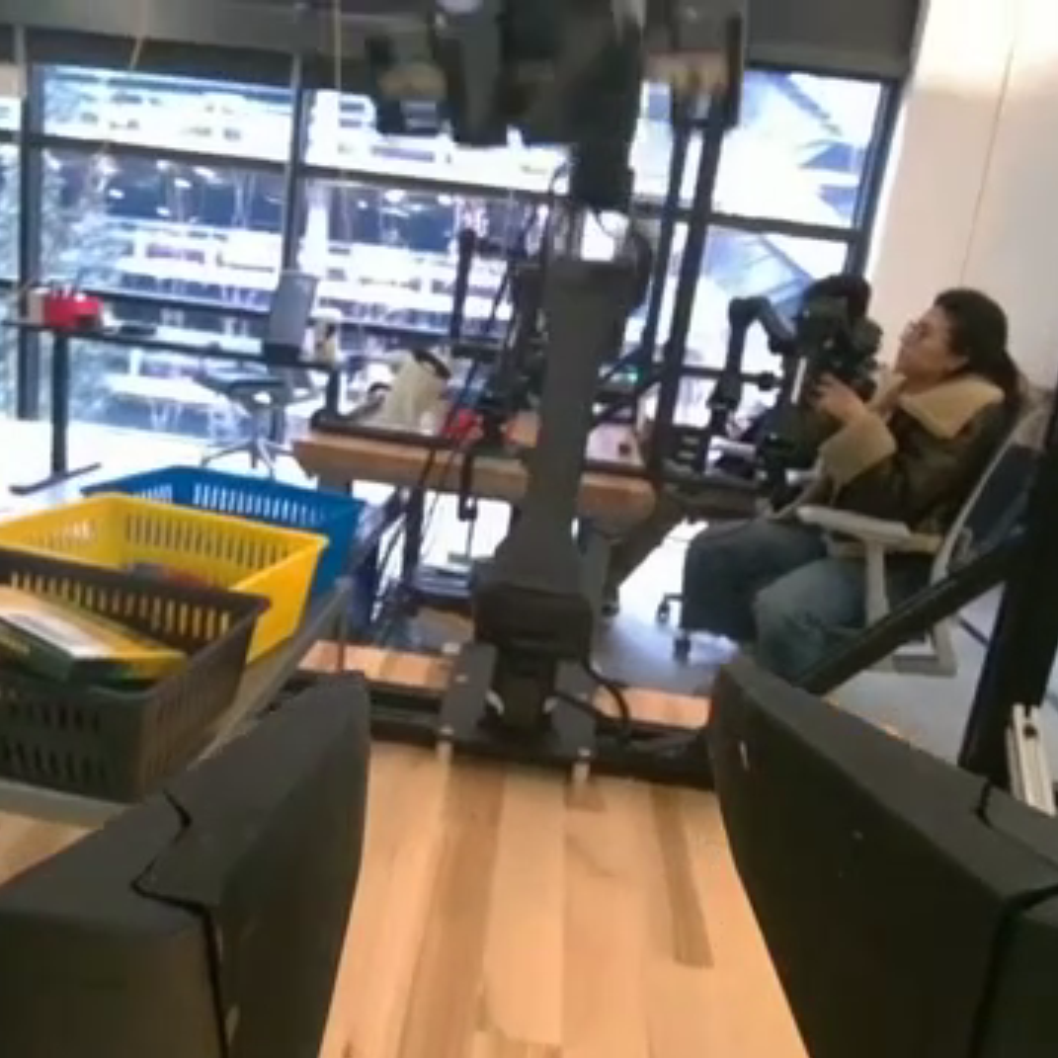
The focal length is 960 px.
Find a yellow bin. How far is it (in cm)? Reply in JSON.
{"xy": [114, 531], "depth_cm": 56.2}
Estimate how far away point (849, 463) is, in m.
2.261
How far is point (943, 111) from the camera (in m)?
3.832
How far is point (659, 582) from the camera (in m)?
3.396
